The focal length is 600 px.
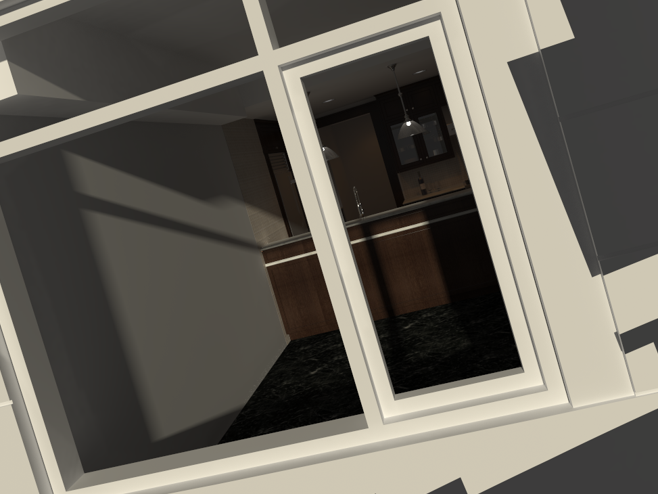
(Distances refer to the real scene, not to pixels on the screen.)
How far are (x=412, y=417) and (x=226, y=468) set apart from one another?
844 millimetres

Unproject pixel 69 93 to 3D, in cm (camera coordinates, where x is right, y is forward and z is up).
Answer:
(-142, 320, 84)

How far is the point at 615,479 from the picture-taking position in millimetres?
2369

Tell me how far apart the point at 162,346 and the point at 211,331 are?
2.61ft

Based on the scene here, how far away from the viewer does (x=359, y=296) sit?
2.54 meters

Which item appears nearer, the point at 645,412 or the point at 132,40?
the point at 645,412

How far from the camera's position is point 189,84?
2424 millimetres

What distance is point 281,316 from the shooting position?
21.9ft

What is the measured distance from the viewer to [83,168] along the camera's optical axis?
12.2 feet

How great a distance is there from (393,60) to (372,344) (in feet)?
13.5

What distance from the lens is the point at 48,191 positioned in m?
3.33

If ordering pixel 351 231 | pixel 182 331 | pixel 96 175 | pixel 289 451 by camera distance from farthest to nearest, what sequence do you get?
pixel 351 231 > pixel 182 331 > pixel 96 175 > pixel 289 451

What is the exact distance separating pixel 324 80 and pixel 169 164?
2004 millimetres

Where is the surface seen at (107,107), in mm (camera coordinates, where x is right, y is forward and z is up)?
(-946, 2496, 591)

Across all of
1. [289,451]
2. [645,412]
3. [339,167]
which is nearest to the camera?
[645,412]

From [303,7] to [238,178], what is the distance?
231 cm

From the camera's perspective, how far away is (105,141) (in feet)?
13.2

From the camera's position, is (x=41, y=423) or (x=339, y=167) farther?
(x=339, y=167)

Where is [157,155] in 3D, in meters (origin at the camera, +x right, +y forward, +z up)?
(-1.37, 4.72, 0.73)

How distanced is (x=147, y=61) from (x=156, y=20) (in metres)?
0.44

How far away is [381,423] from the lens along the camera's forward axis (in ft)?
8.37

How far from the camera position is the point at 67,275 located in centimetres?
334

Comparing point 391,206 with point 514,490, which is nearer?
point 514,490
